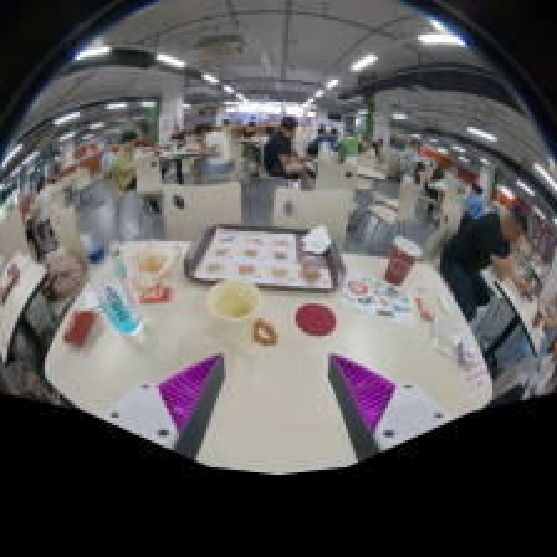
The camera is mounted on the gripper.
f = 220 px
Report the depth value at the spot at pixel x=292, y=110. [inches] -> The depth is 218.7 in.
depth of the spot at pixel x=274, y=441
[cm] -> That's 26.3 cm.
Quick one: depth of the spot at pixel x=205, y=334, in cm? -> I'd say 40.9 cm.
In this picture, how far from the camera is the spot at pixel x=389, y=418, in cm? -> Estimated at 6.6 cm.
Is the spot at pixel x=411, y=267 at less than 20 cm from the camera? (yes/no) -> No
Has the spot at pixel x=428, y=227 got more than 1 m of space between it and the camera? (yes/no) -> Yes
